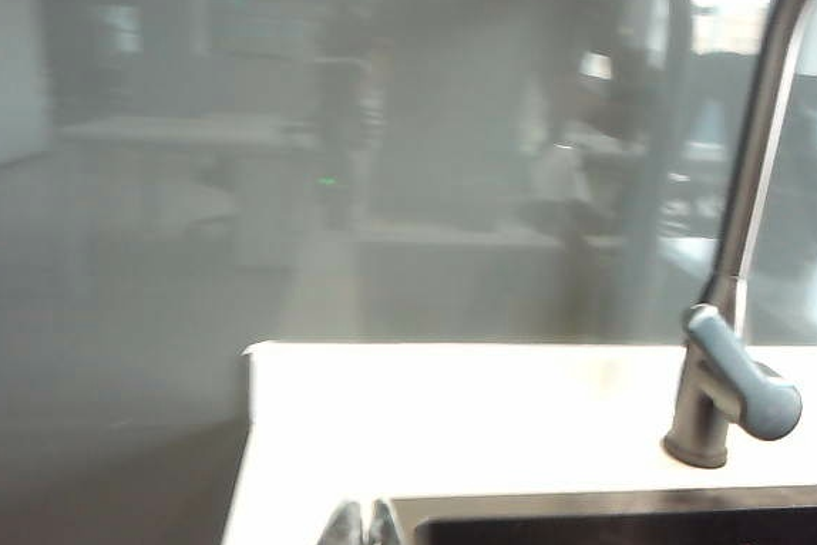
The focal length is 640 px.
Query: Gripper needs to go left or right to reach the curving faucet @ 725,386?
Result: right
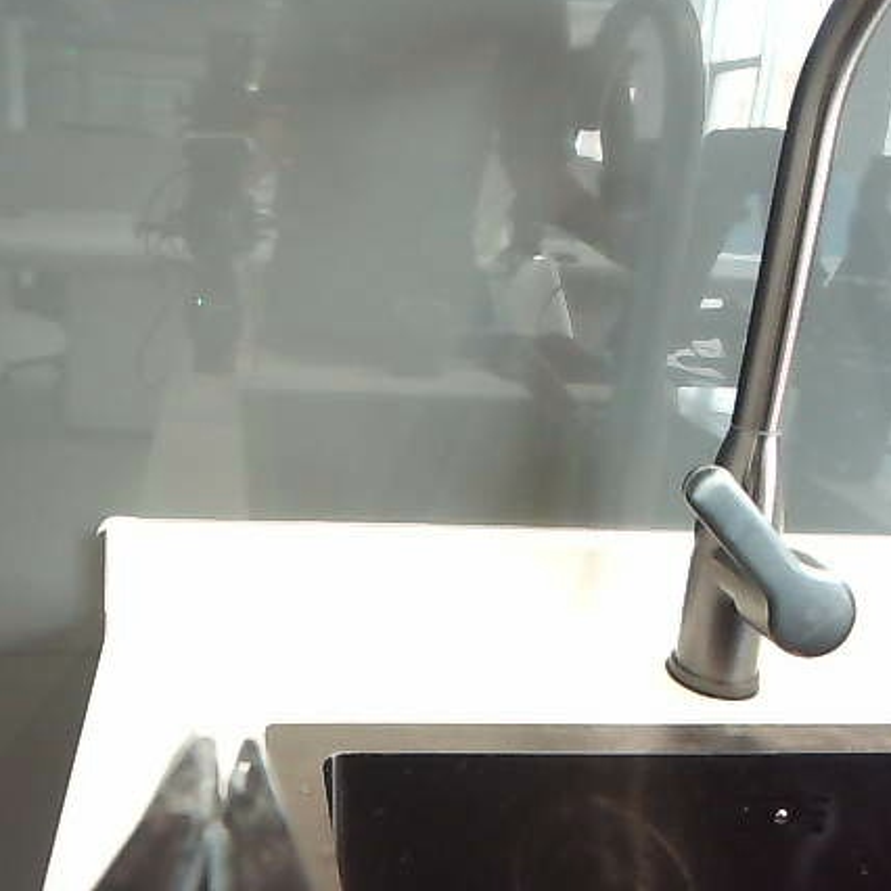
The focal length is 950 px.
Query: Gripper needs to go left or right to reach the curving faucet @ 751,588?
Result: right
